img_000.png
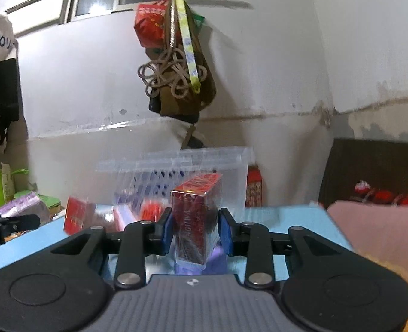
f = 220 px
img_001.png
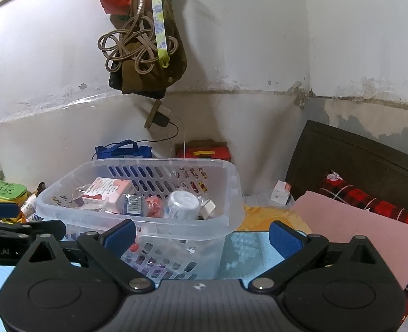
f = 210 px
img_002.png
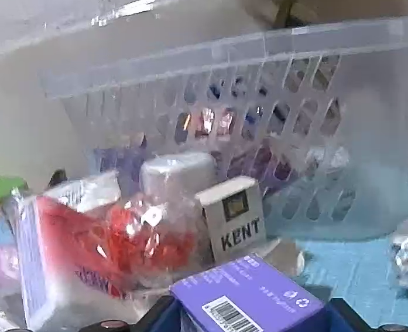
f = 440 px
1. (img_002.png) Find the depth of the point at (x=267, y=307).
approx. 4.8 in
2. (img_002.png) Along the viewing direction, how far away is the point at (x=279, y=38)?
approx. 8.3 in
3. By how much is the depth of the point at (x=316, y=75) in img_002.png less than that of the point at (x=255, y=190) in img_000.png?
35.1 in
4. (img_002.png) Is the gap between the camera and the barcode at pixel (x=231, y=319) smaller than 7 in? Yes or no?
yes
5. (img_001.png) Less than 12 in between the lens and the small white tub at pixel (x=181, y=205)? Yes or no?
yes
